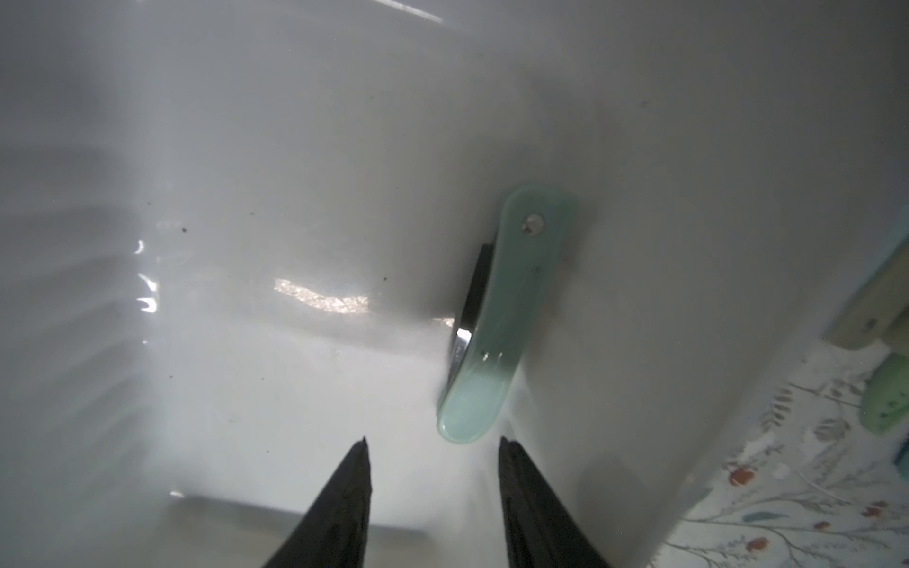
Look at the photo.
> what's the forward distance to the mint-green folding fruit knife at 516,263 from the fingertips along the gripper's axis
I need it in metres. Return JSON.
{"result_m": 0.025}
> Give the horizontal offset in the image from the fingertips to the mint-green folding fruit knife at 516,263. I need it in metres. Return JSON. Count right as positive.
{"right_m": 0.021}
